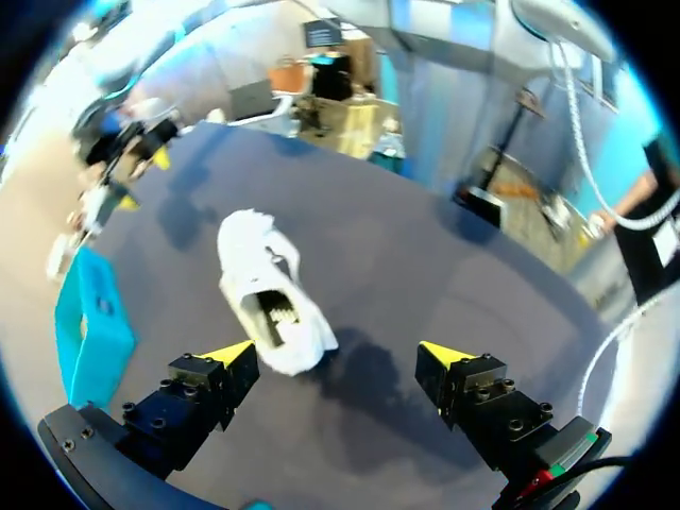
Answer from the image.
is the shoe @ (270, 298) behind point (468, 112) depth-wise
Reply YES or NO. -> NO
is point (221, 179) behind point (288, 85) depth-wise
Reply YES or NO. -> NO
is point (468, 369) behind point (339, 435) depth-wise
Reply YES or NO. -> NO
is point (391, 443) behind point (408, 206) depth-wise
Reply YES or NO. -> NO
